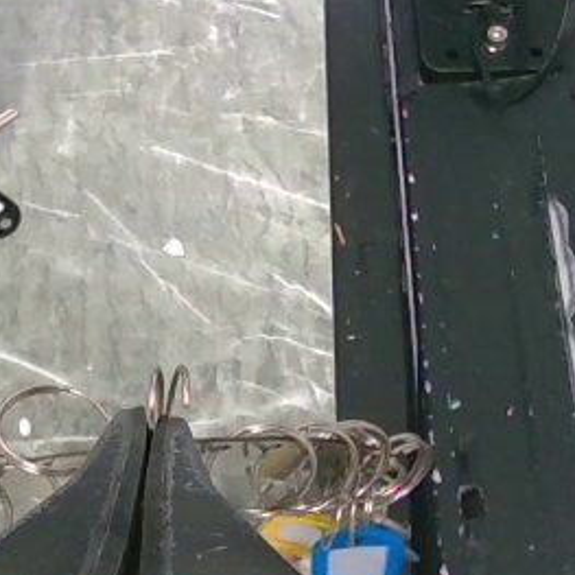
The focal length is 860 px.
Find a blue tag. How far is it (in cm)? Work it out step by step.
Location: (359, 567)
Edge pixels: (313, 562), (405, 562)
Span in pixels = 405 - 313 = 92 px
Physical span: about 3.5 cm
Depth = focal length * physical span / span in pixels = 860 * 3.5 / 92 = 32.7 cm
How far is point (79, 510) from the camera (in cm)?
9.9
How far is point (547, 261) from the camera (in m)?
0.378
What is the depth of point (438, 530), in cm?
33.9
